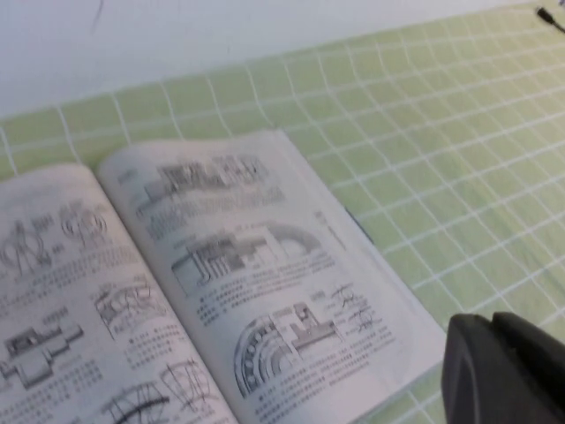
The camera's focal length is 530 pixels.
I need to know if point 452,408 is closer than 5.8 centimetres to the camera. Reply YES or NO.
NO
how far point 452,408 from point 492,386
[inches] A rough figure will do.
Around 1 inch
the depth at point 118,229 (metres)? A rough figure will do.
Around 0.43 metres
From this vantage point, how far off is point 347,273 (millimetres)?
Around 467 millimetres
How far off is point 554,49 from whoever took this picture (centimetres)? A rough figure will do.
Around 90 centimetres
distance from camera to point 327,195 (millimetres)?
Around 534 millimetres
